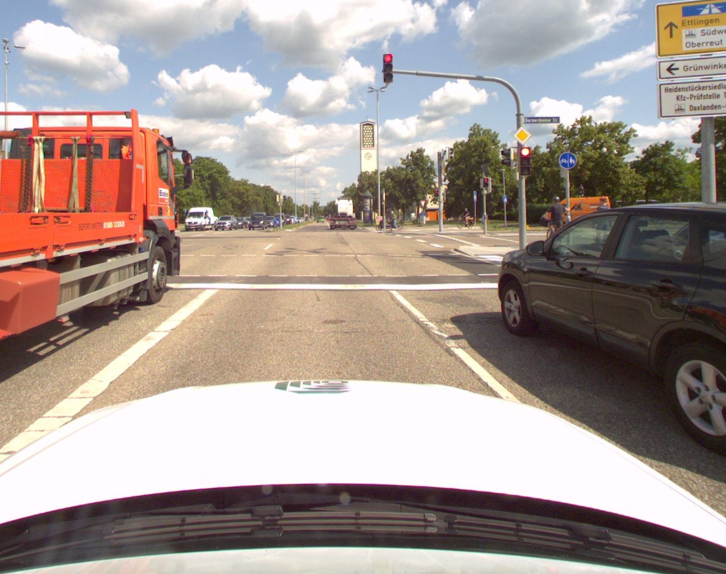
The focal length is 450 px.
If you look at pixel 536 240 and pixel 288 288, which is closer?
pixel 536 240

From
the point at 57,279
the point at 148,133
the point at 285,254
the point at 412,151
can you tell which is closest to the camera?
the point at 57,279

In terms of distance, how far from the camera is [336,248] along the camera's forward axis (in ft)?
57.8

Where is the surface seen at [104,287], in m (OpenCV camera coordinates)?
(-3.26, 0.03, 5.38)

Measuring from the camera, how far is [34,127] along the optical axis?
5.81 m

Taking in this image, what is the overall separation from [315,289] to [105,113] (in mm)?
4660

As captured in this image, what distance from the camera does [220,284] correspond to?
894cm

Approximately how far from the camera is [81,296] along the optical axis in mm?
5248

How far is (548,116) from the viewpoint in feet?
43.9

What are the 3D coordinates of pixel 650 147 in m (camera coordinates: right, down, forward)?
(27.04, -13.30, 45.28)

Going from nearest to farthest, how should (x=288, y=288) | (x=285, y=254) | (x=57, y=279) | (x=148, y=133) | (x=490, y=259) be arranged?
(x=57, y=279) → (x=148, y=133) → (x=288, y=288) → (x=490, y=259) → (x=285, y=254)

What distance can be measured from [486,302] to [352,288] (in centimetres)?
242

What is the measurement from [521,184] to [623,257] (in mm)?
64364

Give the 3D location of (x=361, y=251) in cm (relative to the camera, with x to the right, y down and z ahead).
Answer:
(-14, -129, 1640)

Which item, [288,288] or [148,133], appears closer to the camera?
[148,133]

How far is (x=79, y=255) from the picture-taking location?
4488 mm

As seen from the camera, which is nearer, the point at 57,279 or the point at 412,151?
the point at 57,279

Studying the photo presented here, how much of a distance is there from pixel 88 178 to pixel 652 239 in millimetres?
6853

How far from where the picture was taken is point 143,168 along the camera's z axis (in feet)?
20.4

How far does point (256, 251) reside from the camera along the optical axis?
16.3 meters

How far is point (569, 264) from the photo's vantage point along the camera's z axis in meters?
4.93

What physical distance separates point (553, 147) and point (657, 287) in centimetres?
5762

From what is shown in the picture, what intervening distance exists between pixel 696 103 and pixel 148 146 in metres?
11.5
